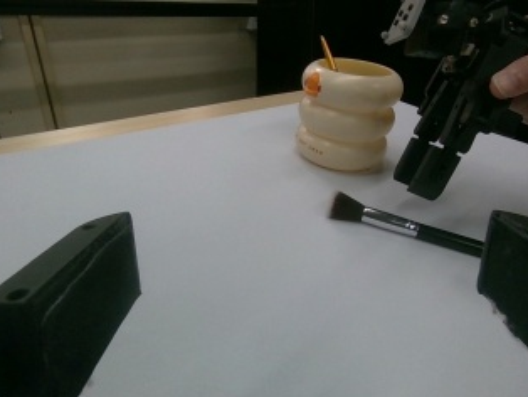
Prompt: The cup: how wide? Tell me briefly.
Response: Around 0.095 m, I'd say.

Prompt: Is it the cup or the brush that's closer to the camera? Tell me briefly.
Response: The brush is closest.

